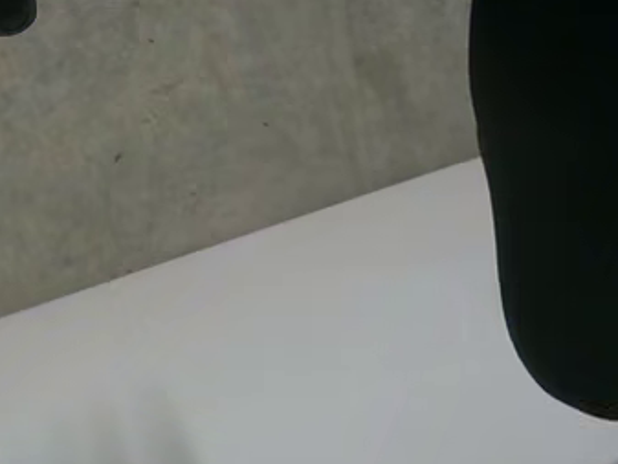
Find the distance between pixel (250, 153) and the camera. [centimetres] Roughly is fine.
62 centimetres
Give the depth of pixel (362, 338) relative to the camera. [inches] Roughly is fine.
16 inches
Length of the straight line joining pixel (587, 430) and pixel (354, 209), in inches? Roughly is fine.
14 inches
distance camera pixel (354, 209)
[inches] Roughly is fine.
25 inches
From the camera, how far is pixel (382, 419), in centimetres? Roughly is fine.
34 centimetres
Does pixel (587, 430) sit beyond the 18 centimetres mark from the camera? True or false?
true
